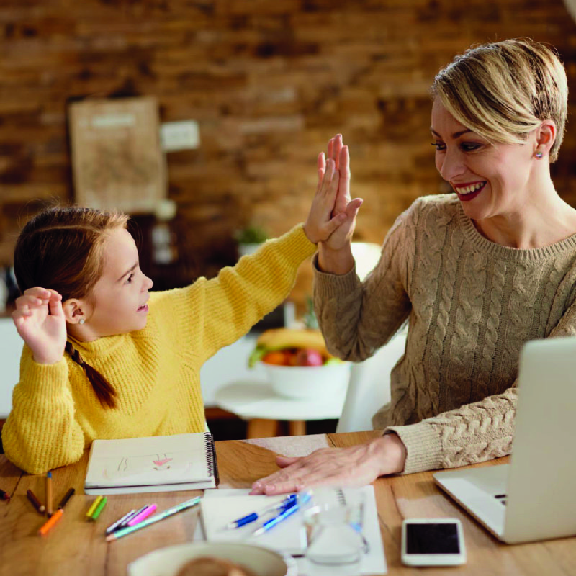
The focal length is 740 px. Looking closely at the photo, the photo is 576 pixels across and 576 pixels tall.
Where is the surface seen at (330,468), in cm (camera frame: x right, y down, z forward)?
(6, 27, 110)

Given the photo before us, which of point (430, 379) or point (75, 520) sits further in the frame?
point (430, 379)

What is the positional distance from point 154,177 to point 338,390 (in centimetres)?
257

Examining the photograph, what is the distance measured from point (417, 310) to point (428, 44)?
339cm

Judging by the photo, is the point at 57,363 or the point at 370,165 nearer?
the point at 57,363

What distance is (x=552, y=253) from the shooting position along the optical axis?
1438mm

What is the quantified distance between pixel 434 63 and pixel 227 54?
1273 millimetres

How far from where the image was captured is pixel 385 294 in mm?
1660

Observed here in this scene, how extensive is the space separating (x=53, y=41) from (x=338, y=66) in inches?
69.0

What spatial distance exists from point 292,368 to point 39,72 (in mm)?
3097

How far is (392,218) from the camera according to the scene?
4.64 metres

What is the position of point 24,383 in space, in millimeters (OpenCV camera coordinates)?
(-419, 152, 1179)

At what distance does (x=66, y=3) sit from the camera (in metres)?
4.48

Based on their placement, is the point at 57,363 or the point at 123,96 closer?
the point at 57,363

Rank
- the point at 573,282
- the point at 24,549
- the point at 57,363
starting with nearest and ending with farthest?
the point at 24,549 → the point at 57,363 → the point at 573,282

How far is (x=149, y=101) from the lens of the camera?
4543 millimetres

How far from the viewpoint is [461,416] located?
3.98ft

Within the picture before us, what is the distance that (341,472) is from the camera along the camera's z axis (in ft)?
3.57

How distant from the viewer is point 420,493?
106 centimetres

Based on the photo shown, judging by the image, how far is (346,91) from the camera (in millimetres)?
4578

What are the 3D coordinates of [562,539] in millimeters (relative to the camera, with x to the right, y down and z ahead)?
(339, 310, 912)

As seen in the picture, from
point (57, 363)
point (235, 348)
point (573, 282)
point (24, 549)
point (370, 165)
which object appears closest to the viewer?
point (24, 549)

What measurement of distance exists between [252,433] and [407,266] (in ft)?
3.67
